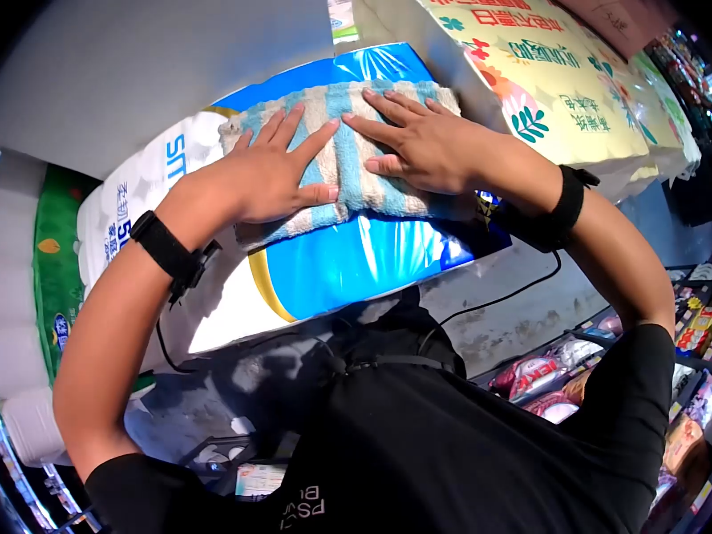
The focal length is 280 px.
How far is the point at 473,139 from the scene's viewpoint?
189 millimetres

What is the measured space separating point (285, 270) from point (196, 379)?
166.7 cm

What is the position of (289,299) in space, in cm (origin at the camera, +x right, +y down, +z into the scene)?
(-6.8, 3.3, 27.6)

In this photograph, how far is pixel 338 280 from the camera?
276mm

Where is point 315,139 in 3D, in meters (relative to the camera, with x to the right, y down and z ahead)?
(-0.042, -0.133, 0.263)

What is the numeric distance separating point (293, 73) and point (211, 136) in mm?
137

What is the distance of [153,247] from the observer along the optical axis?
0.156 meters

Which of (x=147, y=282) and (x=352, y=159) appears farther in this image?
(x=352, y=159)

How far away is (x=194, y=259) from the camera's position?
7.10 inches

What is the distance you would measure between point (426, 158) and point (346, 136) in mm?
95

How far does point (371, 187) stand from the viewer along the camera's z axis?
0.792 ft

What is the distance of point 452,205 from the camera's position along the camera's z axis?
0.251 meters

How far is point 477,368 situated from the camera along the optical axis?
52.35 inches

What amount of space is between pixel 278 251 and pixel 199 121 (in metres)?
0.233

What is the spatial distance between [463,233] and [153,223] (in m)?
0.280

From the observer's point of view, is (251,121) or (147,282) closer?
(147,282)

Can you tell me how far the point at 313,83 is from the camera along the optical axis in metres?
0.296

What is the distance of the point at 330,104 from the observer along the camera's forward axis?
27.6 centimetres

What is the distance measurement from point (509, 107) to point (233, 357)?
63.58 inches

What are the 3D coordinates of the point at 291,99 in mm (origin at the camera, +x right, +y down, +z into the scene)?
(-79, -208, 286)
